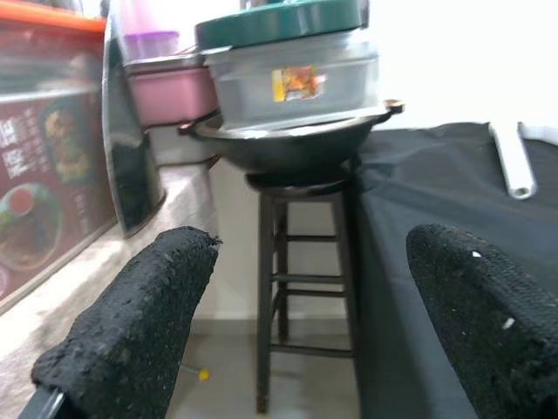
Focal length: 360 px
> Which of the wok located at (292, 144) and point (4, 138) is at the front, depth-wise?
point (4, 138)
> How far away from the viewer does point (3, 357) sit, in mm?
315 millimeters
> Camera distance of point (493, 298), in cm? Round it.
6 centimeters
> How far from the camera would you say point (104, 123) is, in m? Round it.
0.45 meters
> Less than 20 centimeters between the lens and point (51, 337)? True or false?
false
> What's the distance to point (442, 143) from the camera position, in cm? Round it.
73 centimeters
